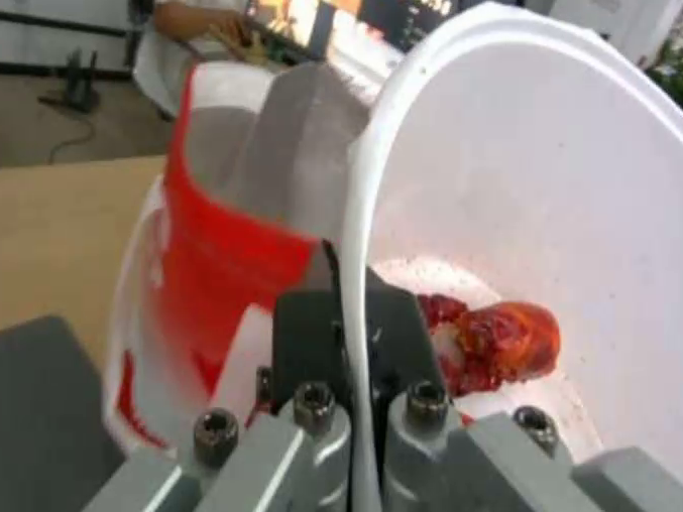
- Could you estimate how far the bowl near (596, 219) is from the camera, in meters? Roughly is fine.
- roughly 0.24 meters
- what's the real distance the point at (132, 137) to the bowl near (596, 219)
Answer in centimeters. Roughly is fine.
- roughly 303 centimeters
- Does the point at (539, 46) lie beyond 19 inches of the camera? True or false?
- false
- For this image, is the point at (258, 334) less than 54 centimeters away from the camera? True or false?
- true
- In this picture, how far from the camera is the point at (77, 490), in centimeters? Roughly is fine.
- roughly 41 centimeters
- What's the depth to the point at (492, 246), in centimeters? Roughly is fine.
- roughly 24 centimeters
